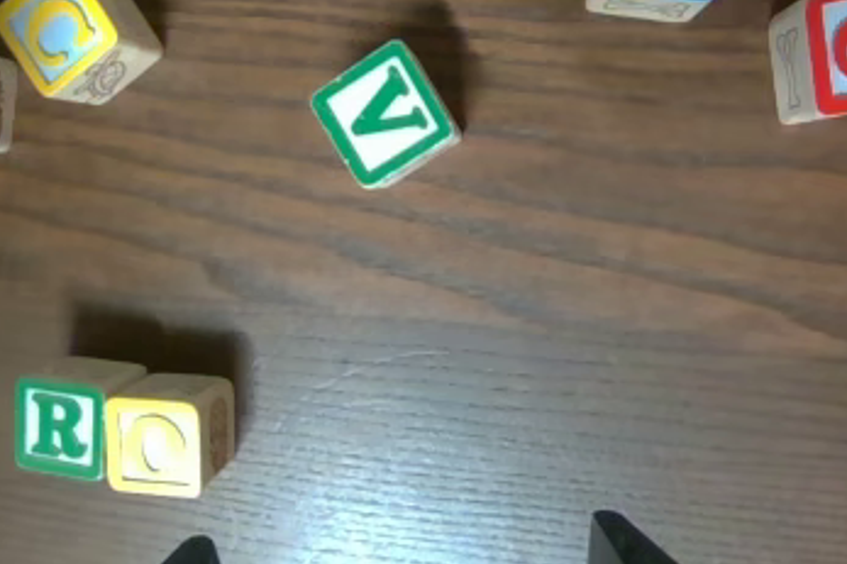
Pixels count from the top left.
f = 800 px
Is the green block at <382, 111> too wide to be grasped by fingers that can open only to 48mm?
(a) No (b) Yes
(a) No
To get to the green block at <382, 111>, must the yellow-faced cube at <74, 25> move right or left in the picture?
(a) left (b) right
(b) right
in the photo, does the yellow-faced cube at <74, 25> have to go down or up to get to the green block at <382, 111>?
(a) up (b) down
(b) down
